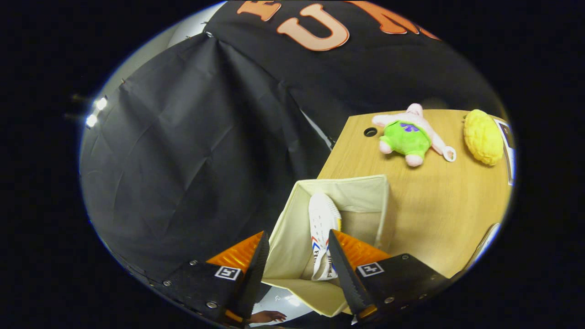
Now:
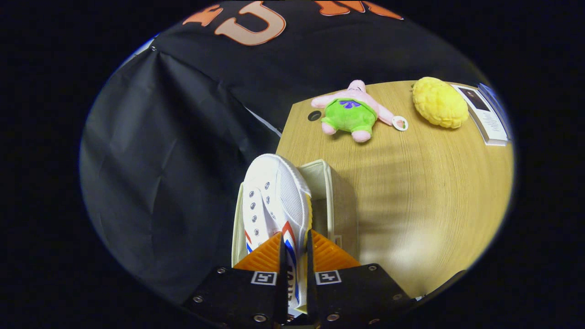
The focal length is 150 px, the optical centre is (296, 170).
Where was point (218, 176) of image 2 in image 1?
[262, 171]
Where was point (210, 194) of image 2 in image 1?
[250, 187]
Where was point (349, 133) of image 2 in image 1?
[402, 155]
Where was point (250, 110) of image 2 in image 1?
[304, 114]
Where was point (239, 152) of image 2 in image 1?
[287, 153]
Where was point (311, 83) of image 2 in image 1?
[370, 98]
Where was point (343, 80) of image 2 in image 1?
[397, 99]
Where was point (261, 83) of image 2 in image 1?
[321, 90]
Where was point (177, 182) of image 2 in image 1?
[220, 168]
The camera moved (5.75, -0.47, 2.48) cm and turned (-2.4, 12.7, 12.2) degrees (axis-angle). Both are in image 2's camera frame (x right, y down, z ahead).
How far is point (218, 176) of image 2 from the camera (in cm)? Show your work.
Same point in image 1: (262, 171)
Lens distortion: too large to triangulate
Depth by eye ≈ 68.4 cm
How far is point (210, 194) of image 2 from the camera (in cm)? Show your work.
Same point in image 1: (250, 187)
Lens distortion: too large to triangulate
Depth by eye ≈ 64.5 cm
